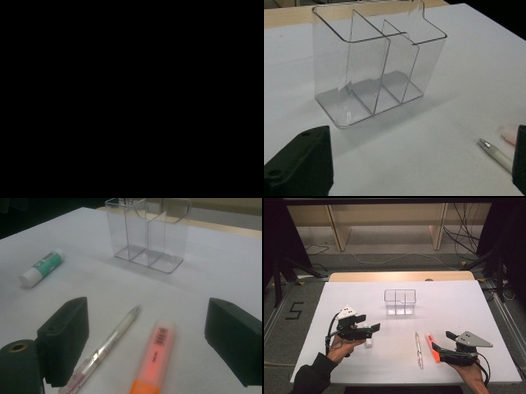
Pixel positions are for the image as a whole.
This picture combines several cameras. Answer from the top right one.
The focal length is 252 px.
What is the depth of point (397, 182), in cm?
23.0
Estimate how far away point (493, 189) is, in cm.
25.0
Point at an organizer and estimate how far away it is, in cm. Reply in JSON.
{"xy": [378, 62], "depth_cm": 22.2}
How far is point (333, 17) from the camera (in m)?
0.23
